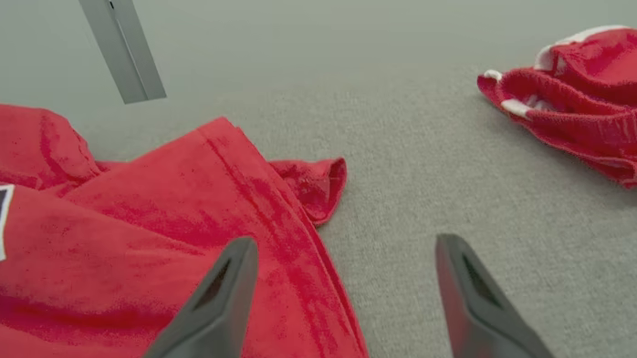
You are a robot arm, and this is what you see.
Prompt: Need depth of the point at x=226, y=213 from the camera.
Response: Around 0.235 metres.

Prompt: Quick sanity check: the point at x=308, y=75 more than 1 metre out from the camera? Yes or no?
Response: No.

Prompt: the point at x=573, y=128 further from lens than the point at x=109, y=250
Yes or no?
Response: Yes.

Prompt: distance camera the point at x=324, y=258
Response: Around 0.207 metres.

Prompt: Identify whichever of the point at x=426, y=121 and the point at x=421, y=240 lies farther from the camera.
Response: The point at x=426, y=121.

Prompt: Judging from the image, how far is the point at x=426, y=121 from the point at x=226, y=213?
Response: Around 0.162 metres.

